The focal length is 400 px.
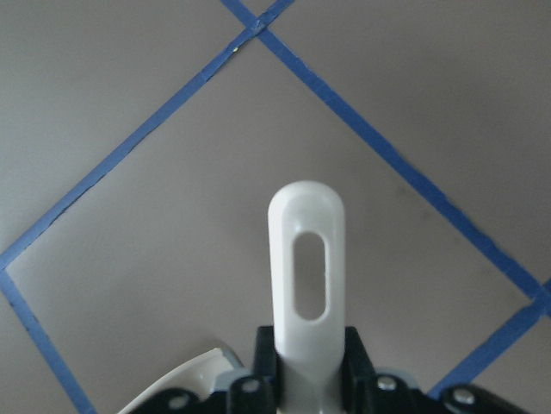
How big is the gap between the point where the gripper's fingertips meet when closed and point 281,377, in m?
0.028

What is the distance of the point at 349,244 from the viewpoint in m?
0.234

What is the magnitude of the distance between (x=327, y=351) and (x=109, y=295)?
0.175 meters

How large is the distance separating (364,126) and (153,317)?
0.176 meters

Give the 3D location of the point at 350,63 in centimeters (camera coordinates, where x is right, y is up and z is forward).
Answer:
(4.8, 9.3, 25.6)

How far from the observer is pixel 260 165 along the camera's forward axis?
254mm

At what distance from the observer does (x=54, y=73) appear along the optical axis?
299 mm

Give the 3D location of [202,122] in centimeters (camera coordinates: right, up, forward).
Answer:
(-4.9, 5.7, 26.8)

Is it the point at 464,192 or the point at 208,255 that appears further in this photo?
the point at 208,255

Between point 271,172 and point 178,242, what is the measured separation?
2.91 inches

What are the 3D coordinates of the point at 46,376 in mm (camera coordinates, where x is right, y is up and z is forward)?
(-147, -107, 254)

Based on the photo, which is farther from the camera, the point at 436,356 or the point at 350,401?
the point at 436,356

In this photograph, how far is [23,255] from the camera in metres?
0.274

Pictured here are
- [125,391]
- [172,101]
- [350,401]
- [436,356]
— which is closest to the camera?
[350,401]

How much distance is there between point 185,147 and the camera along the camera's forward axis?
267 millimetres

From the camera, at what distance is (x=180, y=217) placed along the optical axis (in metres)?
0.258

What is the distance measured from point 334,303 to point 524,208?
15.0 cm

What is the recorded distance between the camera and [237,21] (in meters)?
0.278

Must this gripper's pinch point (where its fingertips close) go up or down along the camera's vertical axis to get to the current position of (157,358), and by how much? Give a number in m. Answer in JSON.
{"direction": "down", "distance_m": 0.033}

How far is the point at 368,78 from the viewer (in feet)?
0.827

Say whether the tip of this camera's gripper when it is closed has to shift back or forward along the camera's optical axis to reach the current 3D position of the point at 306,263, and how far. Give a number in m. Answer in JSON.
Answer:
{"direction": "forward", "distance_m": 0.071}

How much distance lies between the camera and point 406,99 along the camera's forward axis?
9.63 inches

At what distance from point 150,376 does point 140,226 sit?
93 millimetres

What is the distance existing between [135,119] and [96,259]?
3.88 inches

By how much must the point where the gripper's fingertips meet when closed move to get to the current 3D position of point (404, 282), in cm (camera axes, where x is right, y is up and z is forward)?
(6.0, 1.6, 6.4)

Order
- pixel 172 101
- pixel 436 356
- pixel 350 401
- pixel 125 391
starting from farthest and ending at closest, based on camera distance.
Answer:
pixel 172 101, pixel 125 391, pixel 436 356, pixel 350 401

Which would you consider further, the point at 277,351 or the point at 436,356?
the point at 436,356
